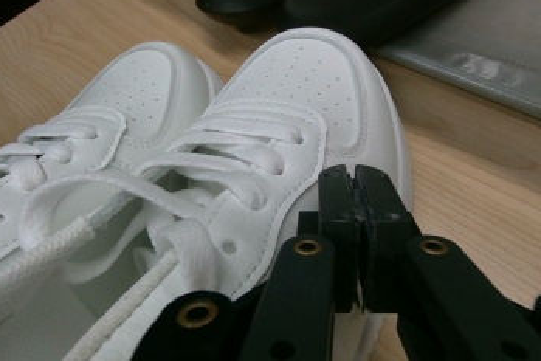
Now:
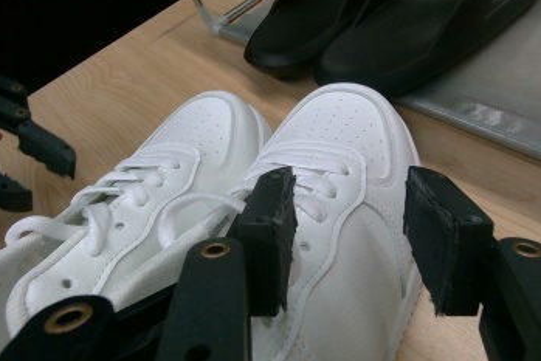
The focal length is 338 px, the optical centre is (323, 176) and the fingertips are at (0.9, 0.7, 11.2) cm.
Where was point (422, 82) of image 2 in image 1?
[405, 29]
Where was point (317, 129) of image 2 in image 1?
[268, 85]
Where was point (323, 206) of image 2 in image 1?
[262, 187]
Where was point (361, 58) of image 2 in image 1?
out of view
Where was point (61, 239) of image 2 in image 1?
out of view
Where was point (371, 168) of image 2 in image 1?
[333, 133]
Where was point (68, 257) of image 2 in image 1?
out of view
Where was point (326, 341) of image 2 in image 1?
out of view
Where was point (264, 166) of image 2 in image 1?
[192, 133]
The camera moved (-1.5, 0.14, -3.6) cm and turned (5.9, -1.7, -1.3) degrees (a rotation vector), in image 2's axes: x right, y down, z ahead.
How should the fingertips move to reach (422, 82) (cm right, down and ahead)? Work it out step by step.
Match in image 1: (405, 29)
Lens distortion: small, but the shift is too small to rely on once the turn is undone
Depth ≈ 25.5 cm
Right of the camera = (x − centre x) × depth / focal length = (422 − 323) × 25.5 / 338 = 7.5 cm
Down from the camera = (y − centre y) × depth / focal length = (82 − 176) × 25.5 / 338 = -7.1 cm
From the fingertips = (right, down, depth) − fingertips = (7.5, -7.1, 25.5) − (0.9, 0.7, 11.2) = (6.6, -7.8, 14.3) cm
Between the fingers? no
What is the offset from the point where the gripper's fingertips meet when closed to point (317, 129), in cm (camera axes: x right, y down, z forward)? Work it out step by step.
Match in image 1: (268, 85)
Lens distortion: small
Corrected for the turn = (268, 85) rotated by (-5.9, 1.7, 1.3) degrees = (281, 121)
Disparity in x = 281 − 317 = -36 px
Pixels from centre = 281 − 323 = -42 px
Depth = (focal length × move right − pixels from centre × move ahead) / disparity = (338 × (-1.5) − (-42) × (-3.6)) / (-36) = (-507 − 151.2) / (-36) = -658.2 / (-36) = 18.3 cm
Right of the camera = (x − centre x) × depth / focal length = (317 − 323) × 18.3 / 338 = -0.3 cm
Down from the camera = (y − centre y) × depth / focal length = (129 − 176) × 18.3 / 338 = -2.5 cm
From the fingertips = (right, down, depth) − fingertips = (-0.3, -2.5, 18.3) − (0.9, 0.7, 11.2) = (-1.2, -3.2, 7.1) cm
Between the fingers? no
